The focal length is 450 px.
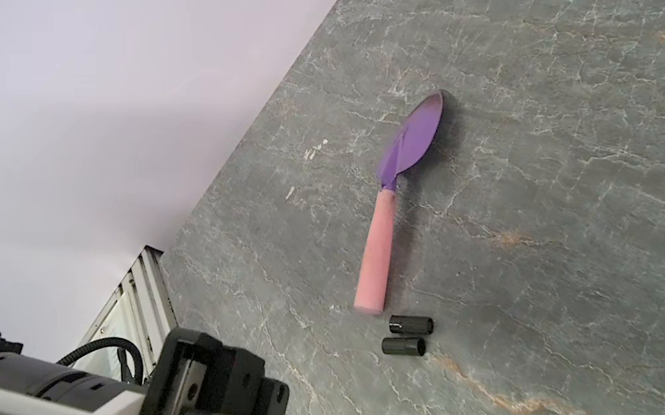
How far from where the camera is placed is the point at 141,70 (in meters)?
0.577

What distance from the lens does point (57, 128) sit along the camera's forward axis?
0.566 metres

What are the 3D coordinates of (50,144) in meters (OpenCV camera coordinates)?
(-0.355, -0.072, 0.571)

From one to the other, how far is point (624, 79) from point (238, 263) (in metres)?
0.413

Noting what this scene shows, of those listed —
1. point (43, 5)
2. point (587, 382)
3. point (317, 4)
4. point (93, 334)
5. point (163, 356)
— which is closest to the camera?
point (163, 356)

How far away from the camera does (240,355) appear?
6.96 inches

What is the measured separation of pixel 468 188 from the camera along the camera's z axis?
0.374 m

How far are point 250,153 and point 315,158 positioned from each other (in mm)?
132

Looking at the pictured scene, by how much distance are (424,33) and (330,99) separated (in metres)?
0.127

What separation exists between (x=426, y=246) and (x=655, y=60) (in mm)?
199

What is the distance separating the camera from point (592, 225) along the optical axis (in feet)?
0.985

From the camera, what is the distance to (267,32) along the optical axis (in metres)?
0.624

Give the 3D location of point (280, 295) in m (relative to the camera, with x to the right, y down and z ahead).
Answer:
(-0.055, 0.089, 0.470)

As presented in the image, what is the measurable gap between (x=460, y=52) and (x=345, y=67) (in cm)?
15.6

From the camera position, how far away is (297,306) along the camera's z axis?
17.64 inches

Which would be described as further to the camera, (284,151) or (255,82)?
(255,82)

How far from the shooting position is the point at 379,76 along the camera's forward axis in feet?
1.655

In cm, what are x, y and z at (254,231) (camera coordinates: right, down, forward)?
(-9.5, 2.9, 54.5)

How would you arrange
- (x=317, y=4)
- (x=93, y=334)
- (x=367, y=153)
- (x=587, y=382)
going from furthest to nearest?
1. (x=93, y=334)
2. (x=317, y=4)
3. (x=367, y=153)
4. (x=587, y=382)

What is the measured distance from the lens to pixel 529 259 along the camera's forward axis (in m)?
0.318

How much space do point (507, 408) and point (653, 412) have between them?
80mm

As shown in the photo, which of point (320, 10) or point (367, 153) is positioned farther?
point (320, 10)

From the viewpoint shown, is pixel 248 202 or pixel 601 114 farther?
pixel 248 202
